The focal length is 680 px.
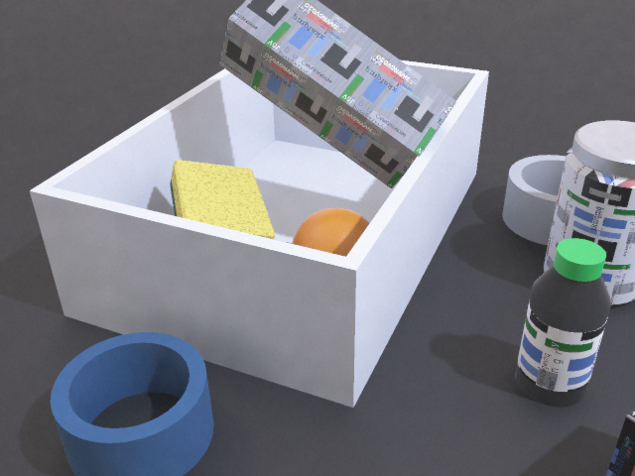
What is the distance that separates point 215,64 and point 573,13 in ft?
2.32

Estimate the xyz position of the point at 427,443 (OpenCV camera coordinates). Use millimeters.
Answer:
(73, 137, 457)

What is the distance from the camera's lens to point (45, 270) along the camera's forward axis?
629 millimetres

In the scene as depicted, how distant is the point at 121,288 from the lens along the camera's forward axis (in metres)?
0.52

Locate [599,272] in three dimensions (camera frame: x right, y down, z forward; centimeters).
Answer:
(17.9, 2.2, 43.5)

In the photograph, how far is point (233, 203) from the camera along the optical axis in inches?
22.21

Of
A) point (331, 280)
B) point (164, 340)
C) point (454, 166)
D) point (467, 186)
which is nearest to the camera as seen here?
point (331, 280)

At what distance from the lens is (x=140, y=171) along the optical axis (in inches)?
24.00

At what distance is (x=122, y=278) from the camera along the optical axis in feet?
1.69

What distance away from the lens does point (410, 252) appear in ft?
1.79

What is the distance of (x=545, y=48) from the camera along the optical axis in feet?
3.75

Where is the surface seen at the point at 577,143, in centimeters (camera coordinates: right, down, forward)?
(20.2, -7.3, 53.1)

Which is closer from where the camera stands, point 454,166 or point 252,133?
point 454,166

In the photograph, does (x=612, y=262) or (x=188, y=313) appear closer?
(x=188, y=313)

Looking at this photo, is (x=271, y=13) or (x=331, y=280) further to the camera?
(x=271, y=13)

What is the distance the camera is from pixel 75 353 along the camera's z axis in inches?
21.07

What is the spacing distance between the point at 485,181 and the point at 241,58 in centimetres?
32.2

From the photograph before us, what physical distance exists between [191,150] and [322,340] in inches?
11.73

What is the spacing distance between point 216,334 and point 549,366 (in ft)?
0.77

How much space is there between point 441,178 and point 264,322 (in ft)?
0.72

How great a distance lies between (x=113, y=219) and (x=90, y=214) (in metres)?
0.02

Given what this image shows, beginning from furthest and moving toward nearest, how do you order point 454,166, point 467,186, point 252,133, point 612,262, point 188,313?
point 252,133, point 467,186, point 454,166, point 612,262, point 188,313

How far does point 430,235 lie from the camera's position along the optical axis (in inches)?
23.86
